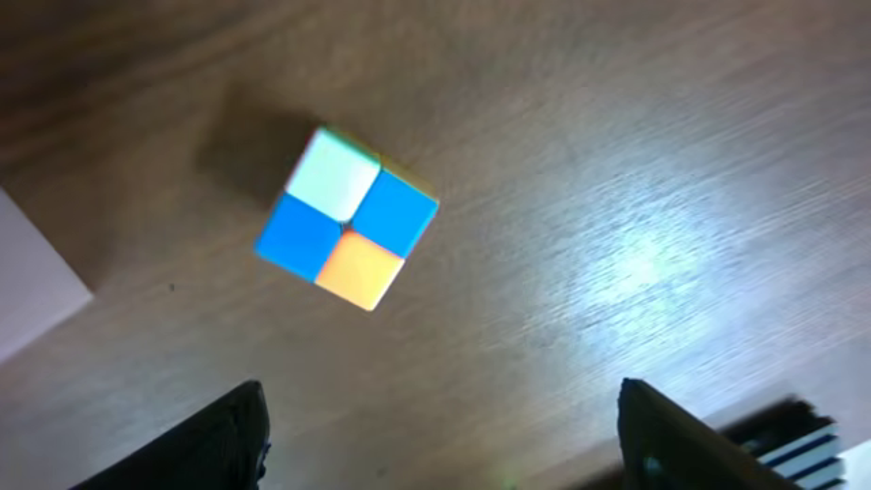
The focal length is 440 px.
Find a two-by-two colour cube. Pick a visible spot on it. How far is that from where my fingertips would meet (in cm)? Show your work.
Where the fingertips would meet: pixel (430, 405), depth ≈ 9.5 cm
Two-by-two colour cube: pixel (351, 215), depth ≈ 15.5 cm
Forward = object depth - fingertip depth = 15.5 - 9.5 = 6.0 cm
Right of the fingertips ≈ -2.8 cm
Down from the fingertips ≈ -4.5 cm
Straight-line distance = √(forward² + right² + down²) = √(6.0² + (-2.8)² + (-4.5)²) = 8.0 cm
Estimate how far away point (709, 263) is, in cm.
24.2
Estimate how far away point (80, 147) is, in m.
0.18
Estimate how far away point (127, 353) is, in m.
0.21
